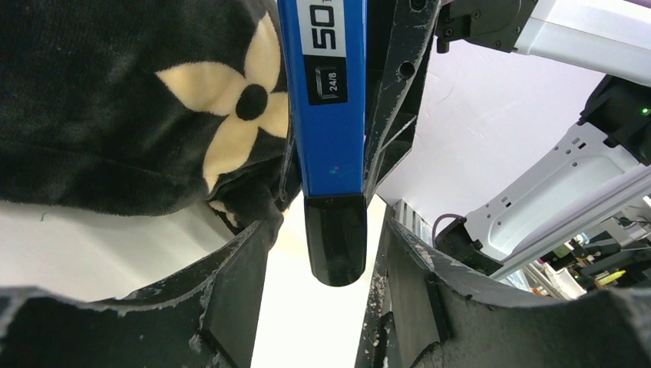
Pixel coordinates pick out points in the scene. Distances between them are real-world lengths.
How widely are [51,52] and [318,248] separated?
0.617ft

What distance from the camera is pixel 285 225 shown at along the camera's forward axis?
0.440 m

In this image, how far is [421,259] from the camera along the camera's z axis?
9.7 centimetres

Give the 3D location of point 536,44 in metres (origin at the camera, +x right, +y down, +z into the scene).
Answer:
(0.171, -0.118, 0.274)

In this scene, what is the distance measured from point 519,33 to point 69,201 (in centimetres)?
36.4

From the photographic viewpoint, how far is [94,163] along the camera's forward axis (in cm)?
23.8

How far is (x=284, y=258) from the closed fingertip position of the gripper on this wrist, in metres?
0.262

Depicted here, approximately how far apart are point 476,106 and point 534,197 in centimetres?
34.5

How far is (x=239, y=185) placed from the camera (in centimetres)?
32.8

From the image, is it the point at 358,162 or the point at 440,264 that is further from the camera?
the point at 358,162

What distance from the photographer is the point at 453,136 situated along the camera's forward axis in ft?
2.408

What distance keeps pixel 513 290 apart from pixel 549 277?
1445mm

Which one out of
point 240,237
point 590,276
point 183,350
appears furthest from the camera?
point 590,276

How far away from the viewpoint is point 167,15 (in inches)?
8.76

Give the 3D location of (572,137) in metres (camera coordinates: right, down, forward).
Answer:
(0.289, -0.057, 0.393)

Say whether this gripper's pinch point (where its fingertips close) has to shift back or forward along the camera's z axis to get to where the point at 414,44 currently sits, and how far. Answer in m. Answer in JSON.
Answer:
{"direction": "forward", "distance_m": 0.023}

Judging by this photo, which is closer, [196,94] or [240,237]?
[240,237]

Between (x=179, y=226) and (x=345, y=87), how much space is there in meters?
0.265

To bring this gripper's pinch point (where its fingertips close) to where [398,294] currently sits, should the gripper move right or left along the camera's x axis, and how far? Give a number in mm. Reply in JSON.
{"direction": "right", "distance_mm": 26}

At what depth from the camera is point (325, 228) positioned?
14.9 centimetres

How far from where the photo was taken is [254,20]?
0.286 metres

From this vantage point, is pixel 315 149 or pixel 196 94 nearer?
pixel 315 149

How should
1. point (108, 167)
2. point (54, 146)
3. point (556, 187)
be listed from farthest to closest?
point (556, 187), point (108, 167), point (54, 146)

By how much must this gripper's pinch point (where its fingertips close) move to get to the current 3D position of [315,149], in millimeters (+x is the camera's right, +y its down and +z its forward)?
(-4, -33, -15)

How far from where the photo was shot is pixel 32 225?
0.239 metres

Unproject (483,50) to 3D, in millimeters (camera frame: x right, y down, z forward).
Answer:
(305, -269, 658)

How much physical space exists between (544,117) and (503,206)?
36.1cm
